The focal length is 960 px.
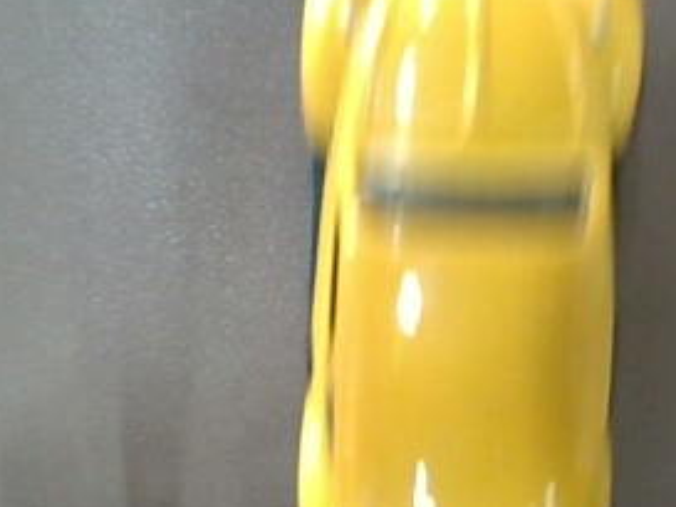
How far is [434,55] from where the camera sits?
0.12 metres

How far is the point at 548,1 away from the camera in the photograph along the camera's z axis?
4.61 inches

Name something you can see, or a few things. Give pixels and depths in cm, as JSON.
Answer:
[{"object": "car", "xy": [466, 278], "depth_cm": 11.8}]

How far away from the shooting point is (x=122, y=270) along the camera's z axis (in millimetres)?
160

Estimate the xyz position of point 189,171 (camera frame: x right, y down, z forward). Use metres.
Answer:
(-0.023, -0.013, 0.156)

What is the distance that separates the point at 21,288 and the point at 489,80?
0.284 feet

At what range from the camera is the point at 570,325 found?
4.72 inches

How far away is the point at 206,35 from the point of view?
152 mm

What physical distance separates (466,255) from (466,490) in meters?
0.03

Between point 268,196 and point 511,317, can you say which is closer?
point 511,317

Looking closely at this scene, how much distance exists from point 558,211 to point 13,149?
88 mm

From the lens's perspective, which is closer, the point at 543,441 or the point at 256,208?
the point at 543,441

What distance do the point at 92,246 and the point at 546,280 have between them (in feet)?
0.25

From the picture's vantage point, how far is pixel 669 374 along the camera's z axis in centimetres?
15.4

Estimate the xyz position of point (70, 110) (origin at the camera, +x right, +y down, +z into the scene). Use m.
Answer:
(-0.041, -0.023, 0.156)

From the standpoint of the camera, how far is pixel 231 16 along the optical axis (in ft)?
0.50

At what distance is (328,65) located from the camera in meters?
0.13
